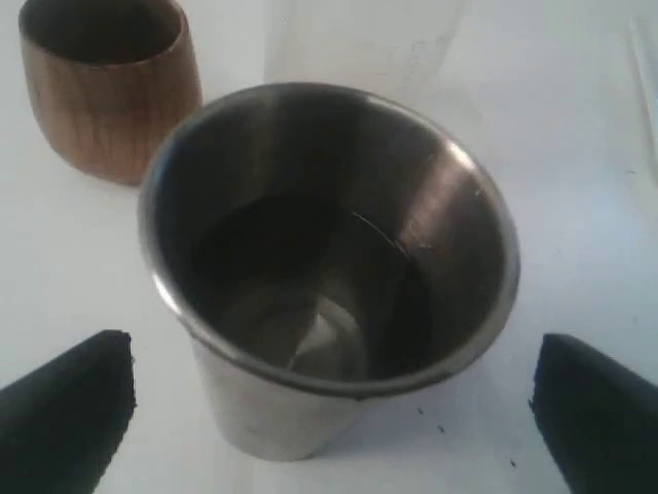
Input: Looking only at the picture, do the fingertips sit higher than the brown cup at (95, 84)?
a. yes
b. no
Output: b
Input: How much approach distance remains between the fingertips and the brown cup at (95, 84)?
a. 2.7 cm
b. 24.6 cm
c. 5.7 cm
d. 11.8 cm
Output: d
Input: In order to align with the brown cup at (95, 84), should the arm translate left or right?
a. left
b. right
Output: a
